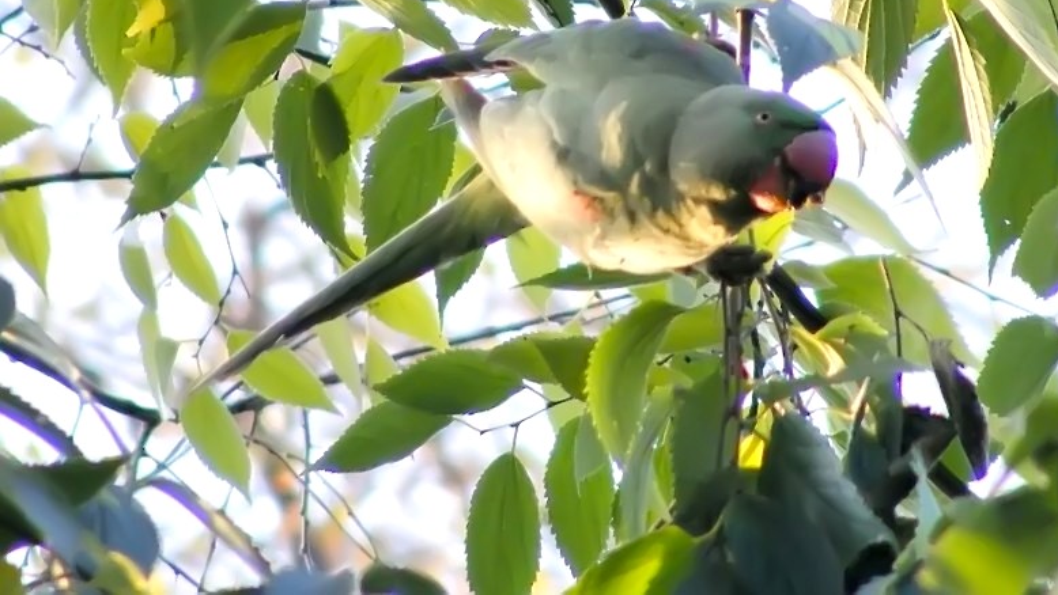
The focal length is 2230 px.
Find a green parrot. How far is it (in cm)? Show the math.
Location: (597, 159)
Opposite edges: (200, 382), (809, 110)
Apparent size = √((809 - 200)² + (382 - 110)²) = 667 px
Actual size ≈ 31.5 cm
Distance from the camera = focal length × actual size / apparent size = 2230 × 31.5 / 667 = 105.3 cm
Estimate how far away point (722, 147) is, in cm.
99.0
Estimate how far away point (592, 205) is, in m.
1.05
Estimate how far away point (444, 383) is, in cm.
102.9
